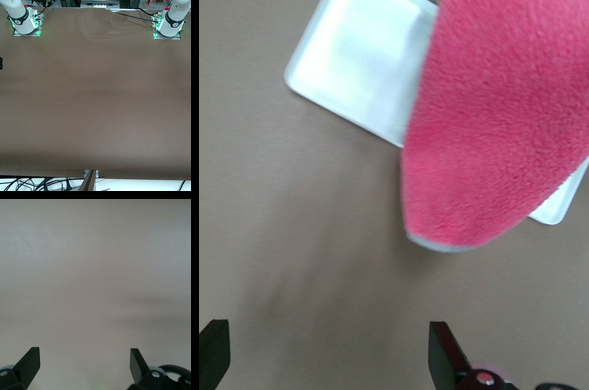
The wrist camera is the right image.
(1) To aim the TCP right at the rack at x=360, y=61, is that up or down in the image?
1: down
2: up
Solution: 2
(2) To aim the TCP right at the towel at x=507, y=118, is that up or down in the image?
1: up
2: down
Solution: 1
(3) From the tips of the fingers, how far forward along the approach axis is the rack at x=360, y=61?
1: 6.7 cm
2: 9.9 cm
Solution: 2
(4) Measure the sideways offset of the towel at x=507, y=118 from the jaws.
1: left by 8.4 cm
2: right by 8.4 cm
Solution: 2
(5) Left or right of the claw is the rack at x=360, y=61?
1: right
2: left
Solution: 1
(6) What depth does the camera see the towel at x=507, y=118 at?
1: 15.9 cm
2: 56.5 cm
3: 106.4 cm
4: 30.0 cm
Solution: 1
